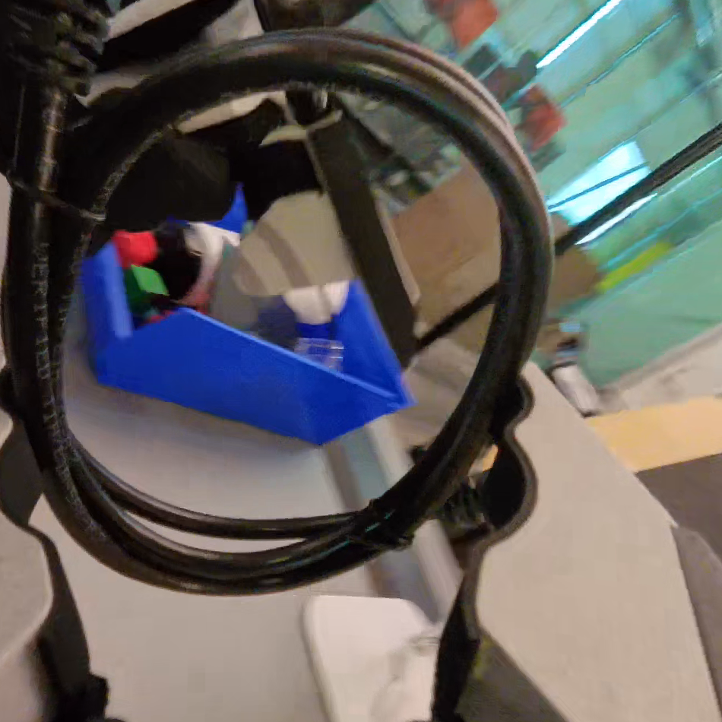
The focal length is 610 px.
The spot at pixel 20,483 appears at a camera distance of 3.5 inches.
Between the spot at pixel 244,6 and the spot at pixel 597,543, the one that comes first in depth is the spot at pixel 597,543.
The picture puts the spot at pixel 689,39 at a depth of 213.2 inches.
The spot at pixel 505,239 and the spot at pixel 689,39 are 247.8 inches apart.
Relative to the spot at pixel 7,610, the spot at pixel 505,239 is further back by 1.8 inches.
